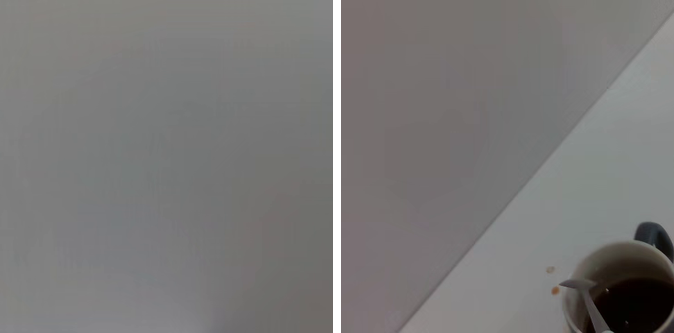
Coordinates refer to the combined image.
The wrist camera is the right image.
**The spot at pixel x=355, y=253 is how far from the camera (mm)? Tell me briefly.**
The range from the camera to the spot at pixel x=355, y=253 is 407mm.

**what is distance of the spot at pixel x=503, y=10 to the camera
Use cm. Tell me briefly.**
The camera sees the spot at pixel x=503, y=10 at a depth of 44.8cm.

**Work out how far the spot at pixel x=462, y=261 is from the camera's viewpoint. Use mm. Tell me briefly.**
The range from the camera to the spot at pixel x=462, y=261 is 496mm.

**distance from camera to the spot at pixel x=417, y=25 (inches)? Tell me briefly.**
The distance between the lens and the spot at pixel x=417, y=25 is 15.3in.

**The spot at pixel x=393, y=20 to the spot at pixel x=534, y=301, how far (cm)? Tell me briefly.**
Between the spot at pixel x=393, y=20 and the spot at pixel x=534, y=301, the distance is 29.0cm.

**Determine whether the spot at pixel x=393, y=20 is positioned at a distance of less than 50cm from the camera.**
Yes

